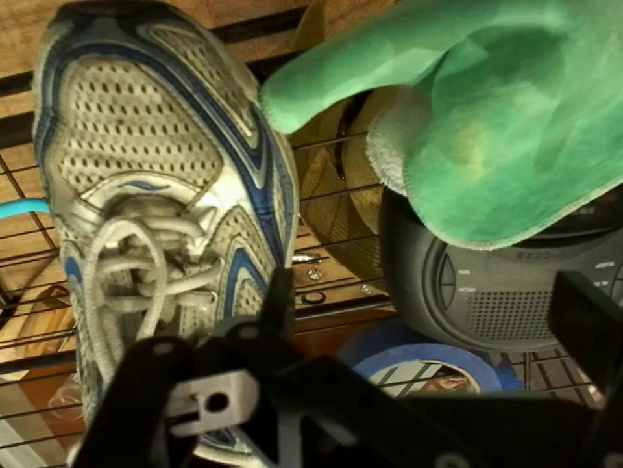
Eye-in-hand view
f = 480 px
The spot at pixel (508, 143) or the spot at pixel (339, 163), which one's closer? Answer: the spot at pixel (508, 143)
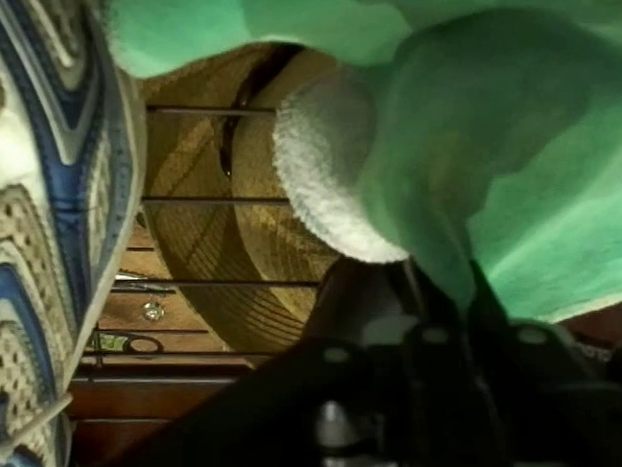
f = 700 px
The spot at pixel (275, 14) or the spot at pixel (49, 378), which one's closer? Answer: the spot at pixel (275, 14)
